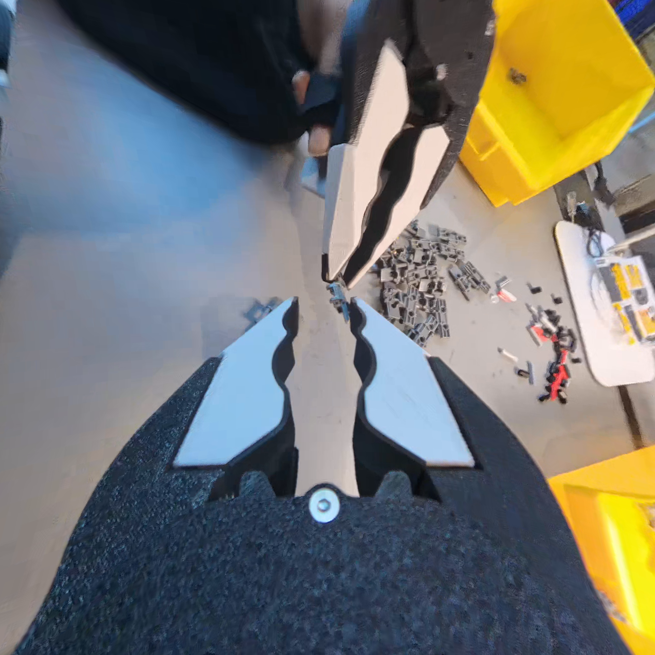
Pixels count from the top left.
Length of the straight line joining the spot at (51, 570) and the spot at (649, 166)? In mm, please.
Around 4479 mm.
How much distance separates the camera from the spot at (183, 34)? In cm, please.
The camera is 19.5 cm from the spot at (183, 34).
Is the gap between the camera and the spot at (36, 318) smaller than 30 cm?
yes
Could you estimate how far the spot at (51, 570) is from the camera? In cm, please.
Its depth is about 12.6 cm.
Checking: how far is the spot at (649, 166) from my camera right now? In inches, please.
Close to 105.6 in.
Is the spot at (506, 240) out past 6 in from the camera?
yes
